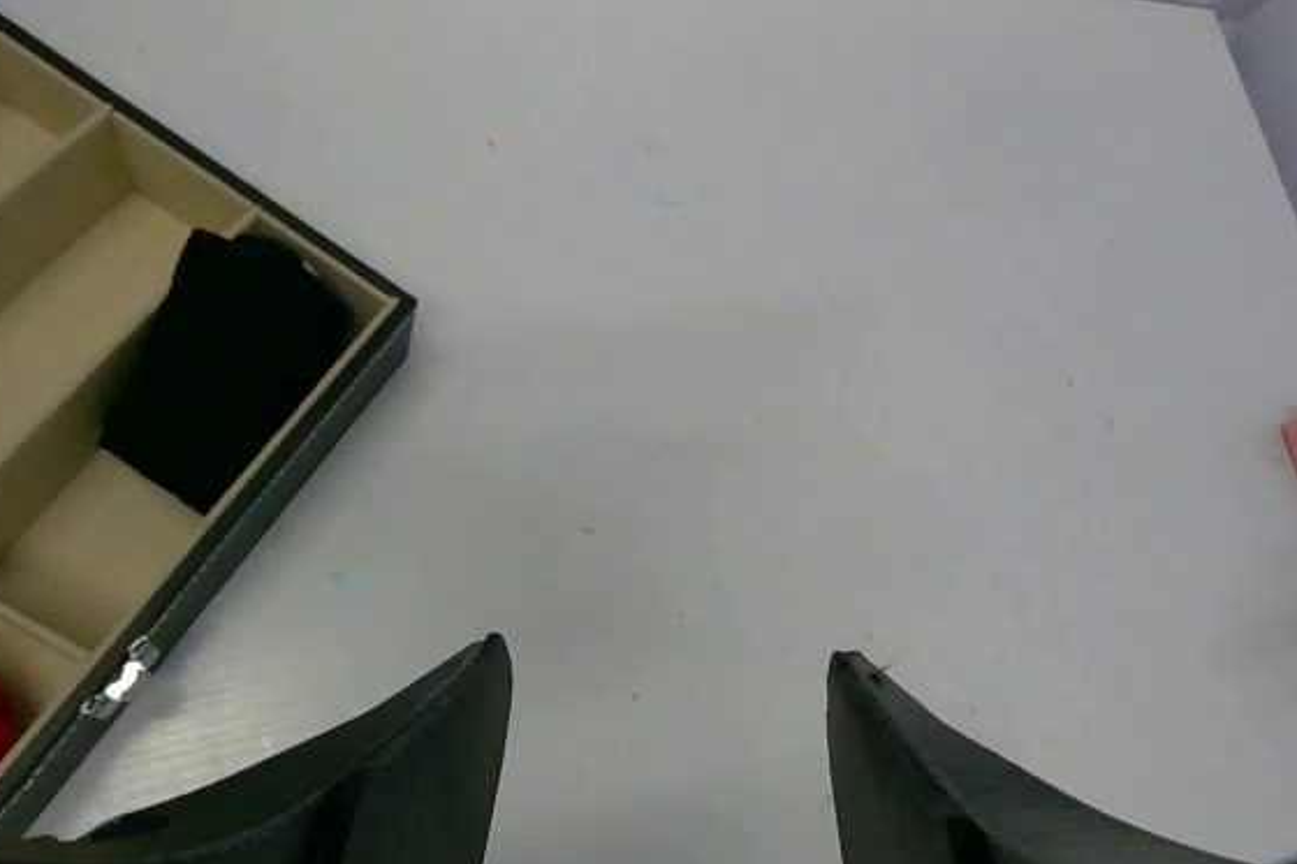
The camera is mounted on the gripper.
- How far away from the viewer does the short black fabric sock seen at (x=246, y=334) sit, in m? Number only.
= 0.316
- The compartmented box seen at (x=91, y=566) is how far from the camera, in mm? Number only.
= 318
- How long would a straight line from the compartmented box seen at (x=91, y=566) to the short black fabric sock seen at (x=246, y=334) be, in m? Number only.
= 0.099
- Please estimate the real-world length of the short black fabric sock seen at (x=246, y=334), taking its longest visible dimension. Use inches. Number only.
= 3.8
